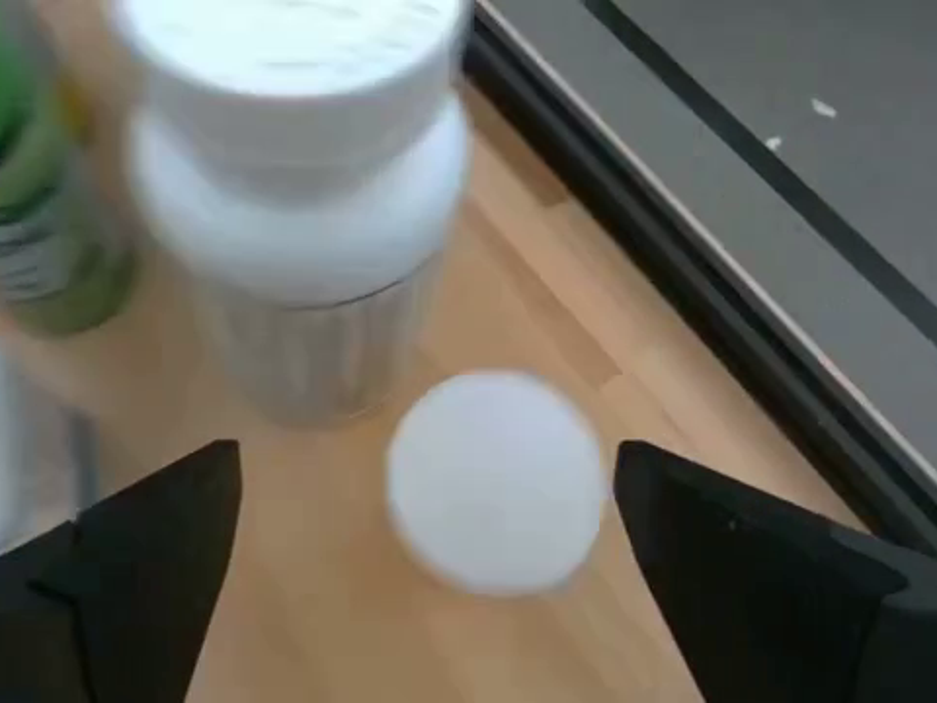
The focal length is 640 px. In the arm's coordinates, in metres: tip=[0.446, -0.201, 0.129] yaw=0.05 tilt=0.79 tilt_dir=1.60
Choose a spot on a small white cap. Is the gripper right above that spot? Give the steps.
Small white cap: pixel (492, 479)
Spot straight below the gripper: (427, 487)
Gap right in the picture ≈ 0.013 m
Gap up in the picture ≈ 0.002 m
Picture right, in the arm's axes = (cos(yaw), sin(yaw)) = (cos(0.05), sin(0.05)) = (0.999, 0.050)
Picture up, in the arm's axes = (-sin(yaw), cos(yaw)) = (-0.050, 0.999)
Move = gap right × picture right + gap up × picture up = 0.013 × (0.999, 0.050) + 0.002 × (-0.050, 0.999) = (0.013, 0.003) m
Goal = tip + move = (0.446, -0.201) + (0.013, 0.003) = (0.459, -0.198) m
Distance to move = √(0.013² + 0.003²) = 0.013 m
Lined up (within 0.02 m)? 0.013 < 0.02, so yes
